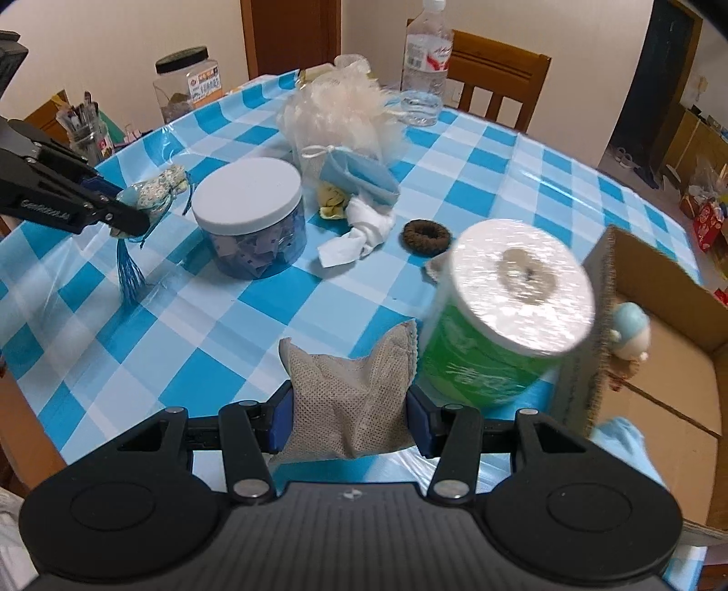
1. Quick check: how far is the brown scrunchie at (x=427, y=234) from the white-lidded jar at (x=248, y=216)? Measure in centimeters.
17.7
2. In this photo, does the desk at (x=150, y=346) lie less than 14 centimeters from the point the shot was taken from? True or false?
False.
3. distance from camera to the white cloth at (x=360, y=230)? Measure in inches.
12.0
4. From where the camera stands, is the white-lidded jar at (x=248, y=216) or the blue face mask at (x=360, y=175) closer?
white-lidded jar
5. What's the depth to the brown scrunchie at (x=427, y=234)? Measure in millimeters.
331
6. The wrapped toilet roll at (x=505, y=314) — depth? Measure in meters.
0.166
